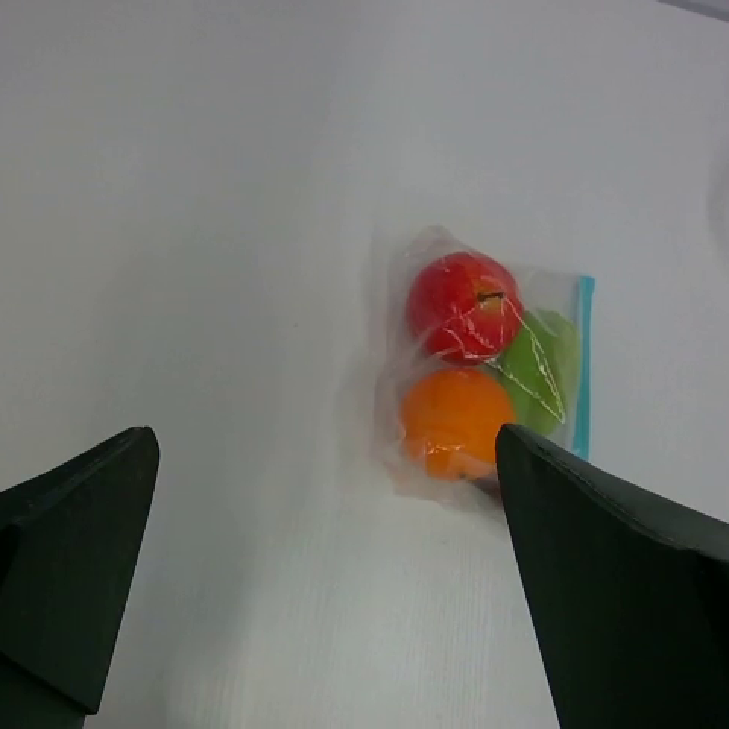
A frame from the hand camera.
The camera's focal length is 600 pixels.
Input: If this image were rotated 180 degrees, on which side of the teal zip strip would the red ball @ <462, 299> be, right or left?
Output: Right
Input: Suppose a bug flipped the camera feed horizontally. Would the teal zip strip then show up to the right or left of the orange ball @ <456, 409>?
Output: Left
Input: A caption banner slides in from one edge of the photo. From which edge, top or bottom, must it come to cover the orange ball @ <456, 409> before the teal zip strip?
Output: Bottom
